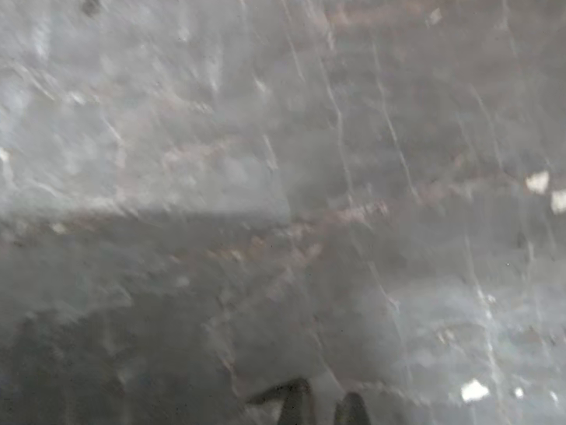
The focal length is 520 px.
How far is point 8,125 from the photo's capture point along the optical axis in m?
0.142

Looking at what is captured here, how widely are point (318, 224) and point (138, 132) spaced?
0.169ft

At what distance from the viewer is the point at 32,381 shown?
150mm

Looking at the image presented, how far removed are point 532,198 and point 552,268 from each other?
0.058 feet

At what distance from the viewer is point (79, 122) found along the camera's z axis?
0.459 ft

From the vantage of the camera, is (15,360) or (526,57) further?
(15,360)

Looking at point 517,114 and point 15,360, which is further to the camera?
point 15,360

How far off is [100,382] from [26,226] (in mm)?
42

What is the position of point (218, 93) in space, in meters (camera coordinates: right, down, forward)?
(-0.016, -0.030, 0.136)

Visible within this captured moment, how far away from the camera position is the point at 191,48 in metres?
0.135

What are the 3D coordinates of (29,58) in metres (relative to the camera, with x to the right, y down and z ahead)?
(-0.065, -0.038, 0.139)

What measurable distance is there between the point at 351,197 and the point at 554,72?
0.202ft

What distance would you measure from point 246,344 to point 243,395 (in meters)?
0.012

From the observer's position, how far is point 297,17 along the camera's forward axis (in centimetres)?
13.1

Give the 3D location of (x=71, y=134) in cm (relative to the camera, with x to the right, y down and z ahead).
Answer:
(-5.4, -2.0, 14.1)

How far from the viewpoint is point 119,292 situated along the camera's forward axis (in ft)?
0.475

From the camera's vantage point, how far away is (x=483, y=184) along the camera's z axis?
13.2cm

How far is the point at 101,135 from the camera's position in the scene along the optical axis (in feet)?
0.459

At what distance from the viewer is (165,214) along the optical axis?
0.141 meters

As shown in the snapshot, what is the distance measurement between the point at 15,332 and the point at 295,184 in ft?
0.260
